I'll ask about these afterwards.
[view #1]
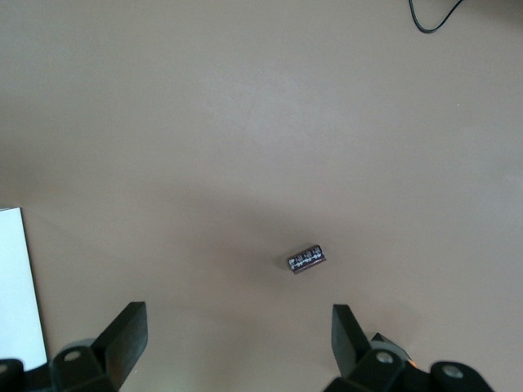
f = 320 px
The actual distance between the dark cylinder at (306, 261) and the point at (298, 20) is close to 40.3 cm.
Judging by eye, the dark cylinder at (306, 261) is 54.9 cm from the camera.
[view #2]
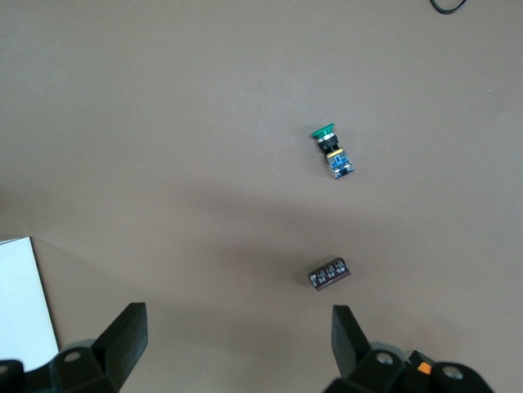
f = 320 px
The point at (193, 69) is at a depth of 49.4 cm.
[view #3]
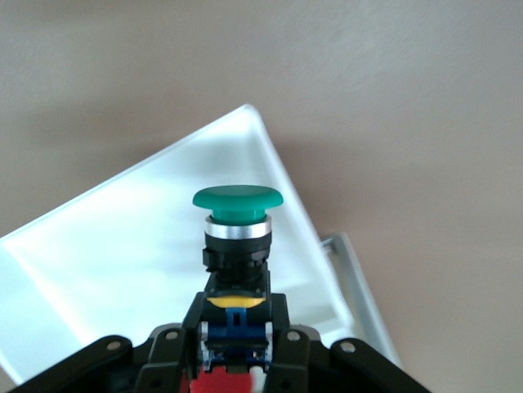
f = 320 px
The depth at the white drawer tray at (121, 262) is 30.5 cm.
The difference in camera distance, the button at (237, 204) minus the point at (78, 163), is -20.2 cm.
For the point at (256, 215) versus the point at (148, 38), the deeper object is the point at (148, 38).
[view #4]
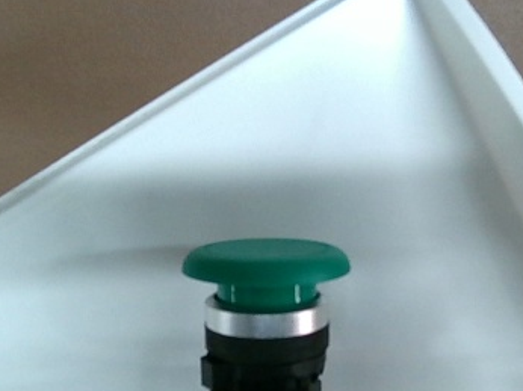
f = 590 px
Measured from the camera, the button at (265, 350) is 12.8 cm away.
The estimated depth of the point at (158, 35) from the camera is 24.8 cm.
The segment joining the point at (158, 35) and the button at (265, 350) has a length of 16.1 cm.
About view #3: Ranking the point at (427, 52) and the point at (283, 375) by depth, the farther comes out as the point at (427, 52).
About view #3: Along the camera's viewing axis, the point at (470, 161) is 29.5 cm out.
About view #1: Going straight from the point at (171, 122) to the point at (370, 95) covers 34.0 cm.
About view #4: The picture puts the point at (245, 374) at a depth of 12.8 cm.
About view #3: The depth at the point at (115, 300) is 31.8 cm.
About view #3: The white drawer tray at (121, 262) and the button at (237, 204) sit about 22.5 cm from each other.
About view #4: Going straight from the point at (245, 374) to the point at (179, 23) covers 16.3 cm.
